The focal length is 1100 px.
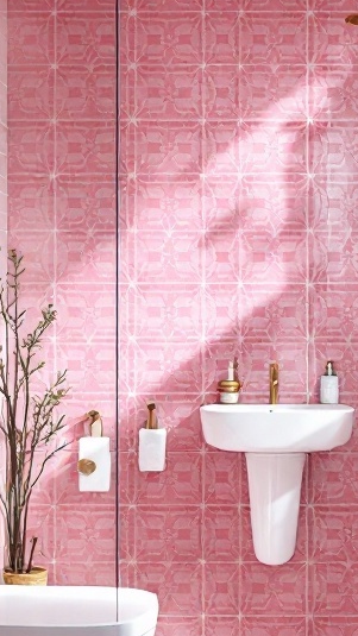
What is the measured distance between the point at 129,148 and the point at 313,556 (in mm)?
1583

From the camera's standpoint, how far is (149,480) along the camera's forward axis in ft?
12.6

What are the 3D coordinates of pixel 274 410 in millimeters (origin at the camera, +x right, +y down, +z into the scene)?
(314, 307, 3600)

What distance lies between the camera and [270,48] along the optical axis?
153 inches

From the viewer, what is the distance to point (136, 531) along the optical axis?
3.86 m

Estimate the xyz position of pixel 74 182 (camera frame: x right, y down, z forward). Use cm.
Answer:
(-25, -33, 267)

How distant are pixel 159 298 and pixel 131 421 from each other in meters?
0.45

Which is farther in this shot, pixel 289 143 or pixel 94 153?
pixel 289 143

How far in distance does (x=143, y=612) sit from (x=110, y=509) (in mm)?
288

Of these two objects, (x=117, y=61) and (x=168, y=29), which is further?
(x=168, y=29)

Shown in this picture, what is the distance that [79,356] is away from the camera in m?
2.49

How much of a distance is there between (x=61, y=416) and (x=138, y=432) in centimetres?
121

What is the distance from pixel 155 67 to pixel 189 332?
94 cm

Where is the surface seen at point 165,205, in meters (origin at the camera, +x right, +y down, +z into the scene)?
(-0.05, -0.40, 3.89)

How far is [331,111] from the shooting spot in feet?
12.7

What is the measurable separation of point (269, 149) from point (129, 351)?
0.87m

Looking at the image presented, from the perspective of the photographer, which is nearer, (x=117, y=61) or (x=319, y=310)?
(x=117, y=61)

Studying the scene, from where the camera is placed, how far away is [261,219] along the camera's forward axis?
3.87 meters

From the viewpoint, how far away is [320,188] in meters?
3.87

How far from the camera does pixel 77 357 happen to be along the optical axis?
2.48 meters

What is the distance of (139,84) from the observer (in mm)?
3896
